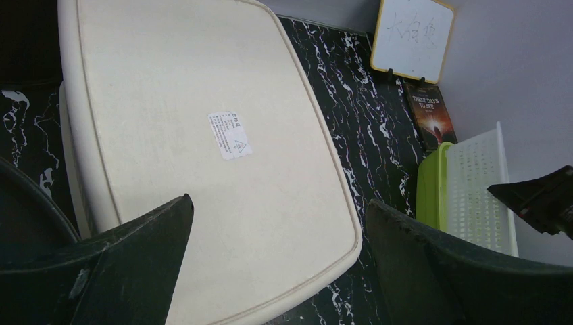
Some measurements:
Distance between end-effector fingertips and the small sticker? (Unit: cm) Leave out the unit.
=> 14.5
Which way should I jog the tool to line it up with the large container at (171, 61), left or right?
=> left
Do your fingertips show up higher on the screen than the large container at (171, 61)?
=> no
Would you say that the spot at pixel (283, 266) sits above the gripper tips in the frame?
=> no
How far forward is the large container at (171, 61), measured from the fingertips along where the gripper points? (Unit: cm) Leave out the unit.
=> 16.5
